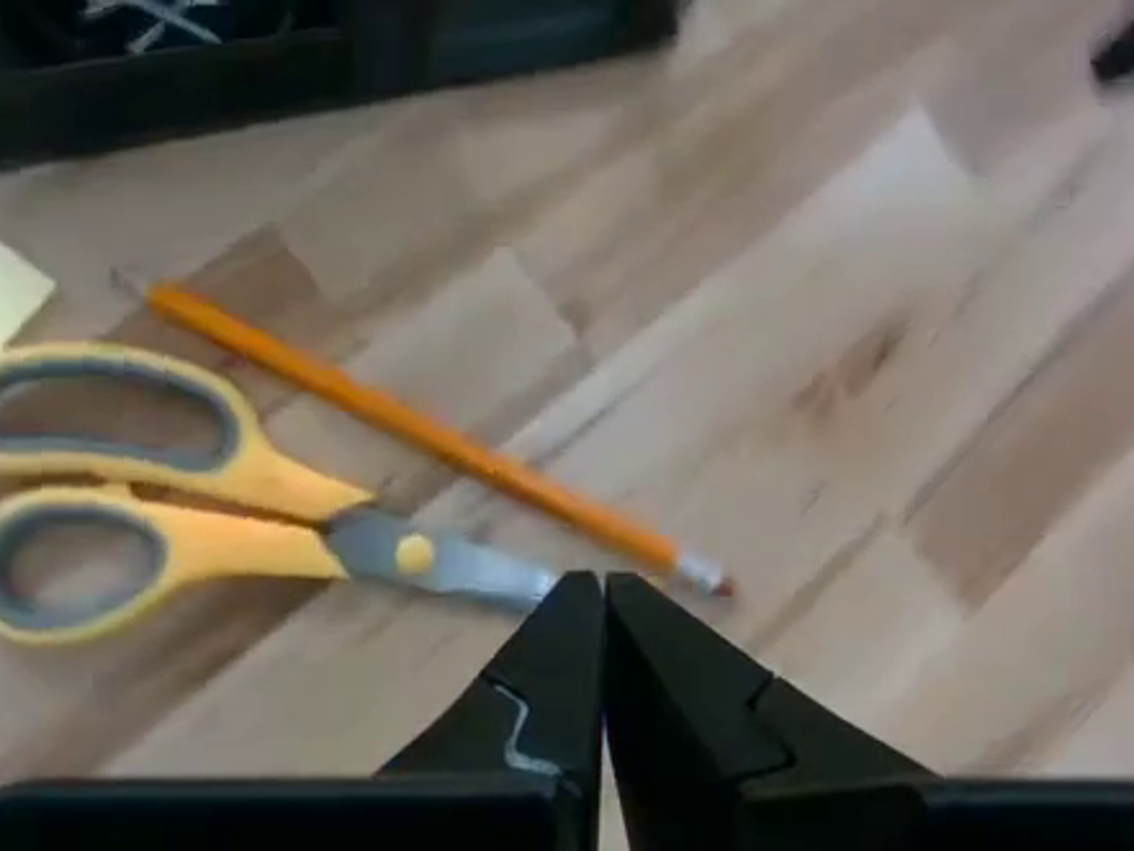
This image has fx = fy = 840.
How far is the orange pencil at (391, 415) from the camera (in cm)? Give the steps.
Real size ≈ 17.8 cm
Edge pixels: (151, 291), (731, 590)
Apparent size = √((731 − 151)² + (590 − 291)²) = 653 px
Distance = focal length × real size / apparent size = 840 × 17.8 / 653 = 22.9 cm
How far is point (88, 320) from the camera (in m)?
0.215
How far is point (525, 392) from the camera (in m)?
0.237
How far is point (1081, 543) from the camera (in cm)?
26.8
